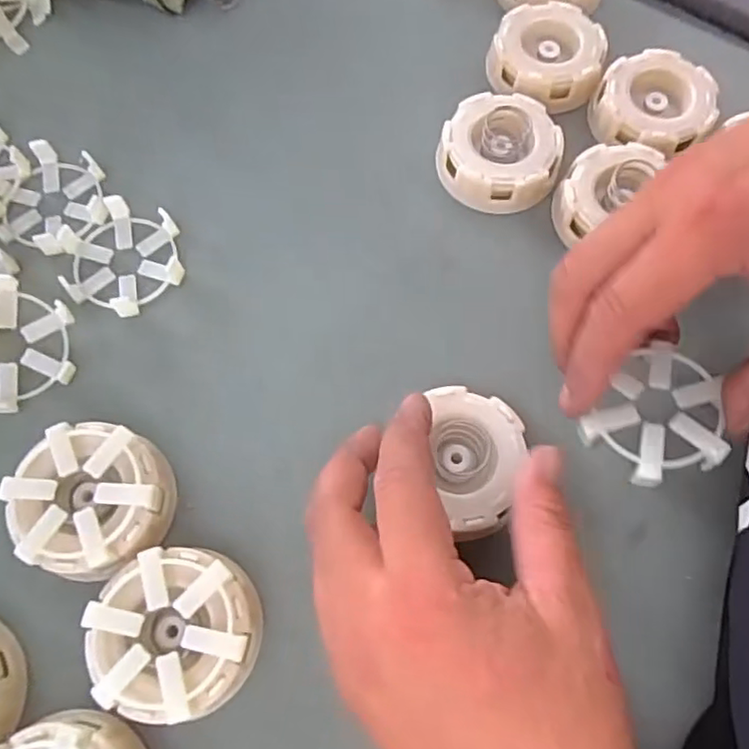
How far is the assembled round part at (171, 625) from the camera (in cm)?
24.4
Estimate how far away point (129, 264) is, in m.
0.302
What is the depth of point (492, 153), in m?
0.311
